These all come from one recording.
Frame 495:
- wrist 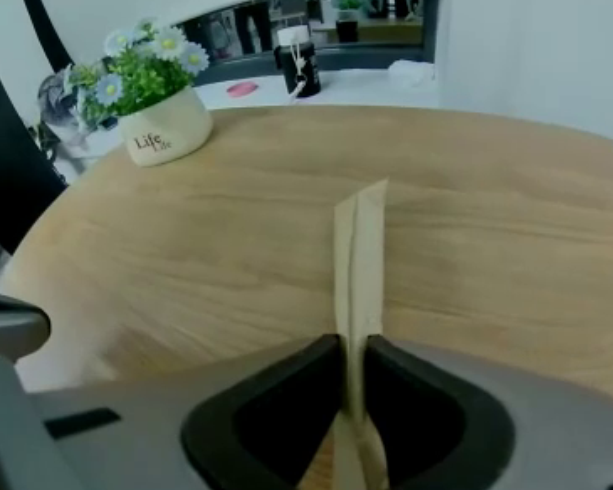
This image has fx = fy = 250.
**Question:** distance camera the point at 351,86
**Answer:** roughly 533 millimetres

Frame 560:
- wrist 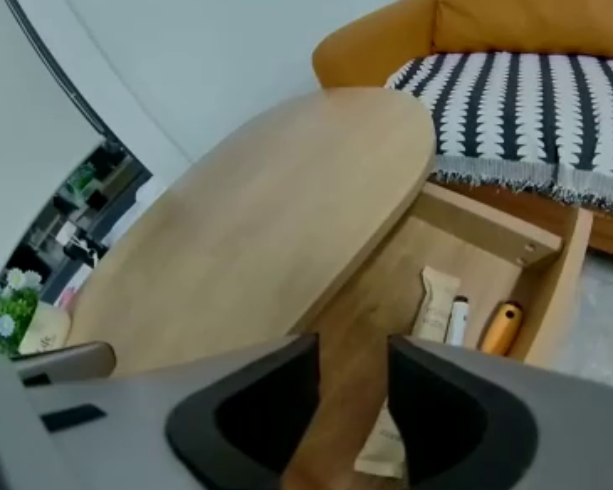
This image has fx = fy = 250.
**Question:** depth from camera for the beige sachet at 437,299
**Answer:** roughly 249 millimetres

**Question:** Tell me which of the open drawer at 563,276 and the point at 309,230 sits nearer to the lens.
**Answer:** the open drawer at 563,276

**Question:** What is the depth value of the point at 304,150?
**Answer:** roughly 347 millimetres

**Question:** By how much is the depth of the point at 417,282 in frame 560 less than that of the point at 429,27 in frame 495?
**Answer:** 158 millimetres

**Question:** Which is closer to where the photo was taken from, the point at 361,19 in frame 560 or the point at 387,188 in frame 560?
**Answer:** the point at 387,188 in frame 560

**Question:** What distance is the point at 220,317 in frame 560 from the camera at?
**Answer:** roughly 240 millimetres

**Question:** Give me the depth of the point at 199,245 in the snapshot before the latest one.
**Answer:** roughly 217 millimetres

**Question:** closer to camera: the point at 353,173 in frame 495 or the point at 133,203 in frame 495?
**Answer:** the point at 353,173 in frame 495

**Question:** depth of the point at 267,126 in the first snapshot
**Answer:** roughly 328 millimetres

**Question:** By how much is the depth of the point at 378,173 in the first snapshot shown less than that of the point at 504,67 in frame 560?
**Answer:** 123 millimetres

